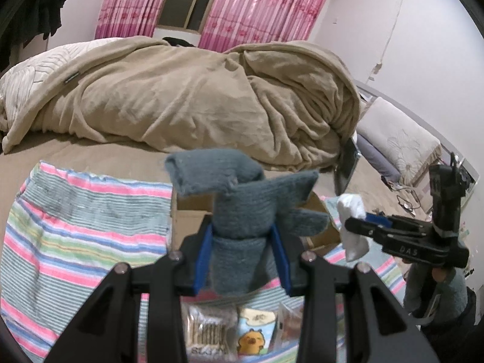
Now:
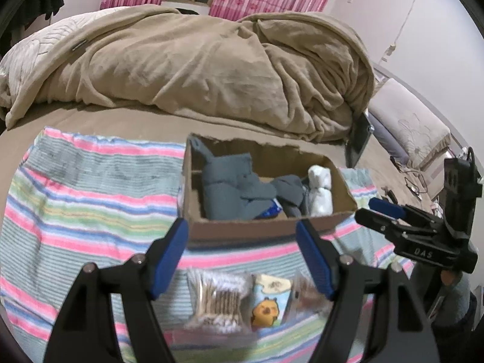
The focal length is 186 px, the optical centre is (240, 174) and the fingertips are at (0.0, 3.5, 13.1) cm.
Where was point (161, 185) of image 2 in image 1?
[150, 224]
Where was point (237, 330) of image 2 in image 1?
[224, 358]
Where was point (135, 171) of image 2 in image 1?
[126, 210]
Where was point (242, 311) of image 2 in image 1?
[228, 342]
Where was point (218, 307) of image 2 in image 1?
[204, 338]
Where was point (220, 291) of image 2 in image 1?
[206, 324]
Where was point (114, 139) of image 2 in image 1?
[105, 177]
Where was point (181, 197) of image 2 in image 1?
[169, 237]
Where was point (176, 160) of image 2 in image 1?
[163, 200]
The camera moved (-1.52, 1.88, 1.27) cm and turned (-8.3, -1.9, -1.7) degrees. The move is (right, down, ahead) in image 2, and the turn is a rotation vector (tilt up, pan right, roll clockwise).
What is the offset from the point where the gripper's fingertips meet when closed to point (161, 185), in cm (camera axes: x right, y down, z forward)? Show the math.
In image 1: (150, 224)
Lens distortion: too large to triangulate
Estimated depth ~ 24.6 cm
Right of the camera ~ -11.2 cm
Down from the camera ~ 1.5 cm
Offset = (right, down, depth) - fingertips = (-11.2, 1.5, 24.6) - (0.0, 3.5, 13.1) = (-11.2, -2.0, 11.5) cm
Would closing now pinch that exact spot? no
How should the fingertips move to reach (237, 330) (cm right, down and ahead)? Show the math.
In image 1: (224, 358)
Lens distortion: too large to triangulate
Estimated depth ~ 13.7 cm
Right of the camera ~ -0.3 cm
Down from the camera ~ 15.4 cm
Offset = (right, down, depth) - fingertips = (-0.3, 15.4, 13.7) - (0.0, 3.5, 13.1) = (-0.3, 11.9, 0.6) cm
Would closing now pinch that exact spot? no
